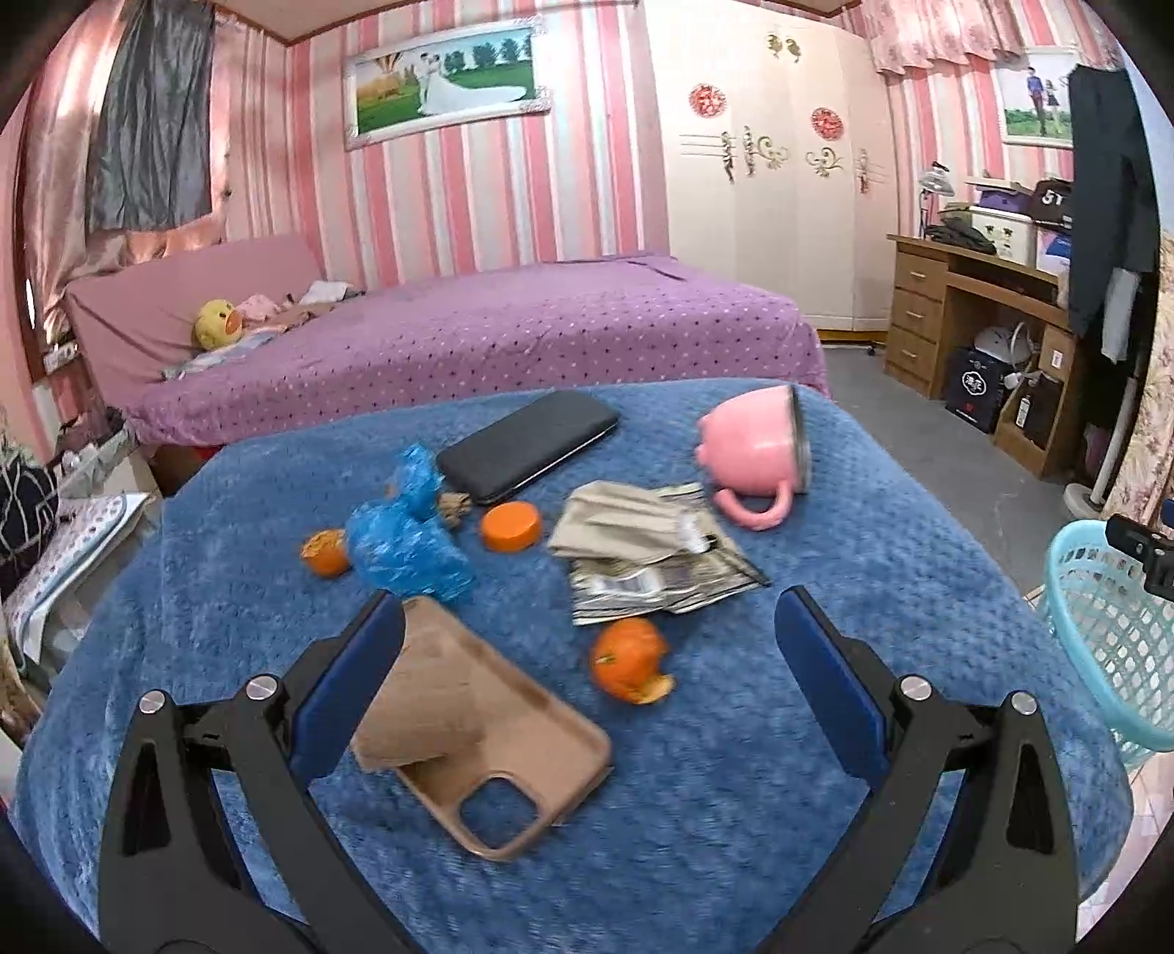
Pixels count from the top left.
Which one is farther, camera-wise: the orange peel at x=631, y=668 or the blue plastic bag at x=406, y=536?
The blue plastic bag.
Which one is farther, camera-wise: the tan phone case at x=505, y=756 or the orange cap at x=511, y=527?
The orange cap.
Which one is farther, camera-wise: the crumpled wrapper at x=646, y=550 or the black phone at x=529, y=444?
The black phone.
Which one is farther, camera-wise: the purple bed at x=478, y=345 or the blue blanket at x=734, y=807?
The purple bed.
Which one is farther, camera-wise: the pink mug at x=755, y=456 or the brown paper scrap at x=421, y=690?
The pink mug.
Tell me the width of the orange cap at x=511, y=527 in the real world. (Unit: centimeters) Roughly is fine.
~4 cm.
